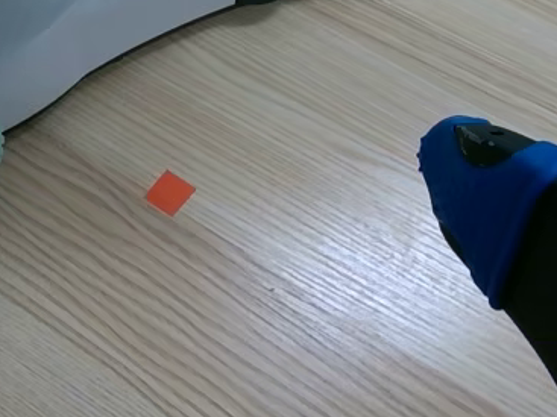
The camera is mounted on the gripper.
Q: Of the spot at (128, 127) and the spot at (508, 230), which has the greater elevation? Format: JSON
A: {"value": "spot at (508, 230)"}
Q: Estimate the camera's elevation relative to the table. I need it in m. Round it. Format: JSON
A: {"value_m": 0.29}
